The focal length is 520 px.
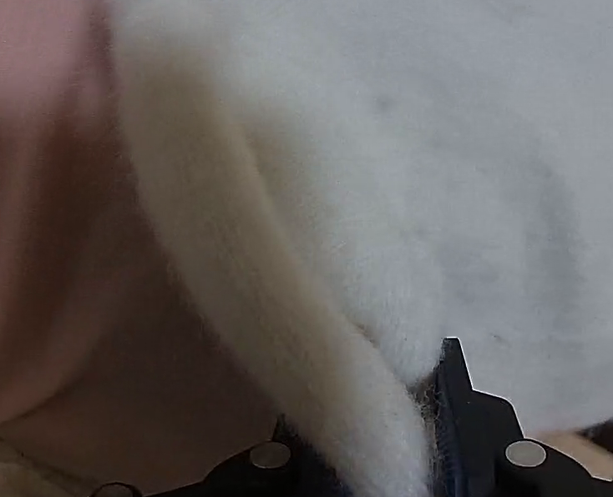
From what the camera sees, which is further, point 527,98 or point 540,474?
point 527,98

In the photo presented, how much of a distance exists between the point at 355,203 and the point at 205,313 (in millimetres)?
37

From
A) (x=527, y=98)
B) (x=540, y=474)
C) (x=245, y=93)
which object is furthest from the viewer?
(x=527, y=98)

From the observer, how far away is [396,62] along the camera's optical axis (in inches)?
4.05

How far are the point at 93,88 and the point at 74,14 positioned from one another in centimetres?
1.5

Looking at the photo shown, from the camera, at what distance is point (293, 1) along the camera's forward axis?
0.09m

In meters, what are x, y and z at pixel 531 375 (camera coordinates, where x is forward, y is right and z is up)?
(0.138, 0.065, -0.038)

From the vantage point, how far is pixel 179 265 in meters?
0.10

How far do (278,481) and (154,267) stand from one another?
0.05 meters

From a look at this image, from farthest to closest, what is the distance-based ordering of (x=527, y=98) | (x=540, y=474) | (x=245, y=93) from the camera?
(x=527, y=98) > (x=245, y=93) > (x=540, y=474)

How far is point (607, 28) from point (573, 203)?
5.5cm

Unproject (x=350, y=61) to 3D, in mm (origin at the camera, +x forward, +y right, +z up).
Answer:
(100, 8, 38)

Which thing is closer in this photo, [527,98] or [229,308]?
[229,308]

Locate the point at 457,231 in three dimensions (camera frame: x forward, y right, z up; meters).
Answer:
(0.116, 0.035, 0.004)

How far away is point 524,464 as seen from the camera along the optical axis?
0.07 metres

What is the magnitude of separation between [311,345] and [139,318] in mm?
38

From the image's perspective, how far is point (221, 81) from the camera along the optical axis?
0.09m

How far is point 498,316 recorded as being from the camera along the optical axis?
0.416 feet

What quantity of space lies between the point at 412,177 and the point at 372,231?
16 mm

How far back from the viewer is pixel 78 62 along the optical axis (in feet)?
0.29

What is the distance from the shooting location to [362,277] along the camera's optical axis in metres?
0.11

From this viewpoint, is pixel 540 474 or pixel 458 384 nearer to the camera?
pixel 540 474

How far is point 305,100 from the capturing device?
0.316ft
